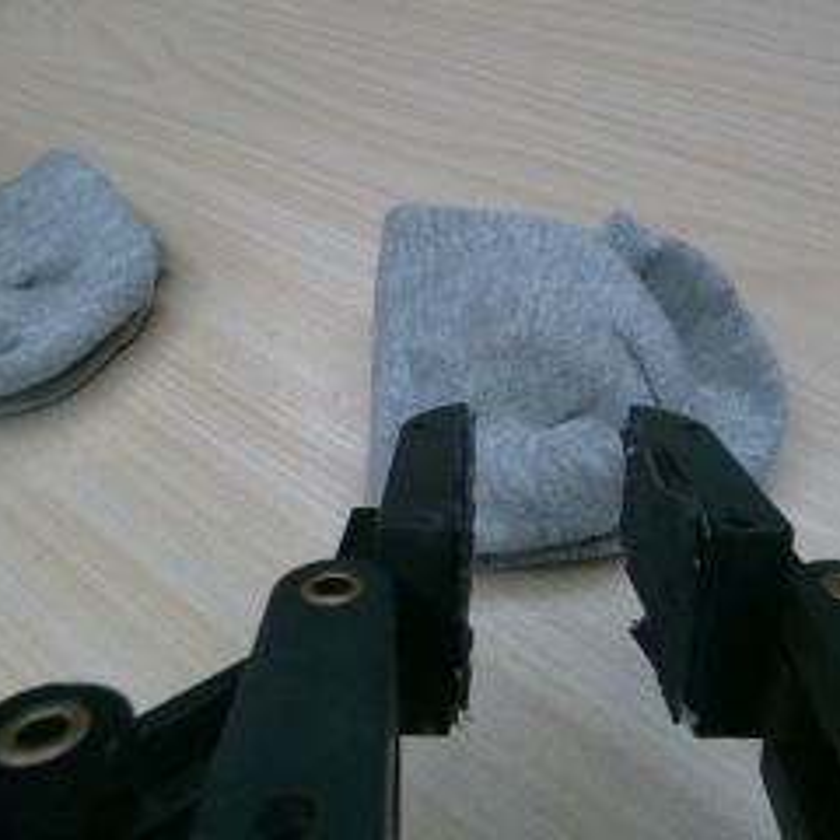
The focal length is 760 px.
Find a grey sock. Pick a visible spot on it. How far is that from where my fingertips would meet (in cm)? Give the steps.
Where the fingertips would meet: at (541, 463), depth ~ 11.2 cm
Grey sock: at (551, 323), depth ~ 15.1 cm
Ahead = object depth - fingertip depth = 15.1 - 11.2 = 3.9 cm
Right of the fingertips ~ 0.5 cm
Down from the fingertips ~ -2.5 cm
Distance = sqrt(ahead**2 + right**2 + down**2) = sqrt(3.9**2 + 0.5**2 + (-2.5)**2) = 4.7 cm
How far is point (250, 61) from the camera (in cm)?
28.5
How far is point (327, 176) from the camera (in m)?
0.235
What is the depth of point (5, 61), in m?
0.298
